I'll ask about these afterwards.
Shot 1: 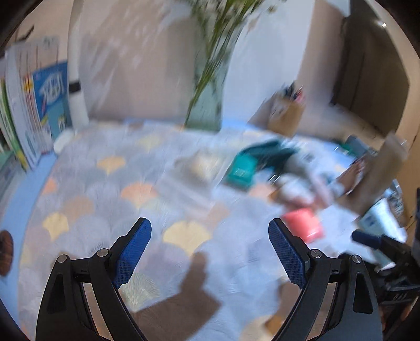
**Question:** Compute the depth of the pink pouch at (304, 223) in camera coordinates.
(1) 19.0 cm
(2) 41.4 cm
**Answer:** (1)

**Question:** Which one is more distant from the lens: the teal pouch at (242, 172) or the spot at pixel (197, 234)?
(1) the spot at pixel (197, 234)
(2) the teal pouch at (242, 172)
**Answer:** (2)

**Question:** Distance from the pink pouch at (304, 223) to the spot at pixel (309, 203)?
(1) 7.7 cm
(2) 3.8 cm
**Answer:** (2)

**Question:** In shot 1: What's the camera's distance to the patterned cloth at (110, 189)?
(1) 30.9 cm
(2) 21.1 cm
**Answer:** (2)

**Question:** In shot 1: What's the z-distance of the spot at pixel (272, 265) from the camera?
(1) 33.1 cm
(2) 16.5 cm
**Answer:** (2)

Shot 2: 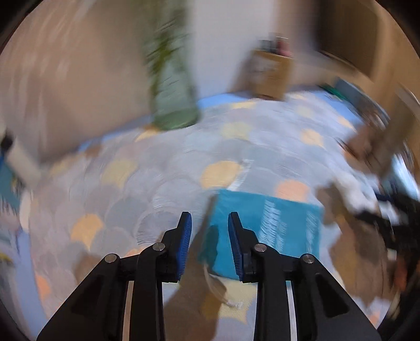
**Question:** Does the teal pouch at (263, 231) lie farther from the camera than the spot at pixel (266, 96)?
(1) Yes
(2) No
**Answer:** (2)

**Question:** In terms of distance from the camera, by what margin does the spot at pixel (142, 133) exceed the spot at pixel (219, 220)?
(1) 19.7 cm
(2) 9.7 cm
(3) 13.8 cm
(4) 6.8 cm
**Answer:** (2)

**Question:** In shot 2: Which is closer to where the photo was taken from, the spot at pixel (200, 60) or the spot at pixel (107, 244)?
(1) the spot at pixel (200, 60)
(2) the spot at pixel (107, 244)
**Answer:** (2)

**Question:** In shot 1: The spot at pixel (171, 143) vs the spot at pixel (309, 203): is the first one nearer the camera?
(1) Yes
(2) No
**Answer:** (2)

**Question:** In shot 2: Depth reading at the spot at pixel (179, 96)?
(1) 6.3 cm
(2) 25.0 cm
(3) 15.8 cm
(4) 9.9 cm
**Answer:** (2)

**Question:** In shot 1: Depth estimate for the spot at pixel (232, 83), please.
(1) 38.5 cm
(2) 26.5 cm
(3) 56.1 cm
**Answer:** (1)

